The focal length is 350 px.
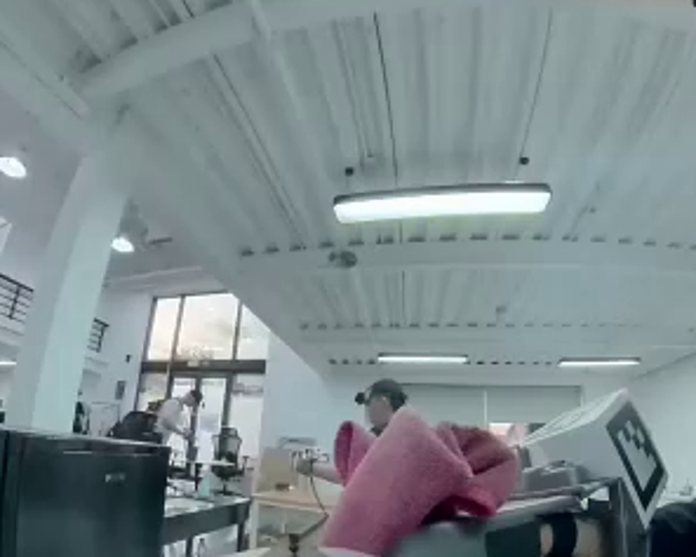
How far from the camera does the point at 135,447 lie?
0.596 m

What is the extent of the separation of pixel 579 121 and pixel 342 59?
1.273 m

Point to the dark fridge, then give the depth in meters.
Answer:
(34, 522), 0.320 meters

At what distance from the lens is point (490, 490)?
120mm

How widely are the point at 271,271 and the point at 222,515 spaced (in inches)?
80.74

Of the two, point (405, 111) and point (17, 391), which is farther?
point (405, 111)

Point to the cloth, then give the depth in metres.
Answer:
(419, 485), 0.110 metres

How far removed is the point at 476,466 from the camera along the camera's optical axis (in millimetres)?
127

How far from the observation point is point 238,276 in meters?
3.137

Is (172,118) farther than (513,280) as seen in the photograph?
No

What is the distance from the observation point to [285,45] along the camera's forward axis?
1574 mm

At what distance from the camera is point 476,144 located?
2.072 metres

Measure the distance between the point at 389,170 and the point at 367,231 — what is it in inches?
26.68

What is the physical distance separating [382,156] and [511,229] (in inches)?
47.89

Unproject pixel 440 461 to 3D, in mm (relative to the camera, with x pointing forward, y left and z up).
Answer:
(114, -35, -63)

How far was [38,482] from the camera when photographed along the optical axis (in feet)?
1.153

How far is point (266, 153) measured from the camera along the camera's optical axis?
218.4 cm

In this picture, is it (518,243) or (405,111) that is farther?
(518,243)

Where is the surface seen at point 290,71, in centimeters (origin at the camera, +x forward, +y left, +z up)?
(169.6, 24.7, 102.3)
